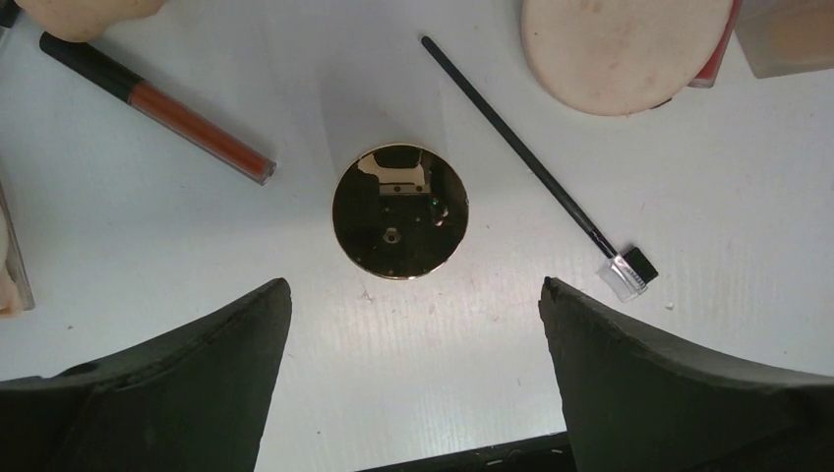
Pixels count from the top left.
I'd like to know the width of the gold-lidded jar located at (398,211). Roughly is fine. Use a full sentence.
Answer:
Measured across, the gold-lidded jar located at (398,211) comes to 5 centimeters.
